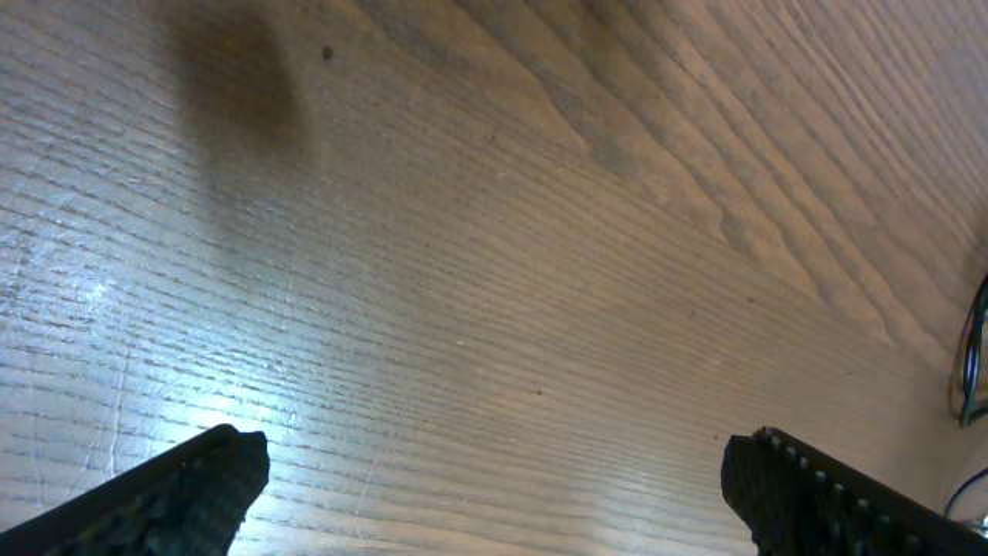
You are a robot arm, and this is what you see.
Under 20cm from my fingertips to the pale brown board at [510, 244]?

yes

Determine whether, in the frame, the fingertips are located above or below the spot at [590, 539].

above

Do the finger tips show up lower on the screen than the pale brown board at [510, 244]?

yes

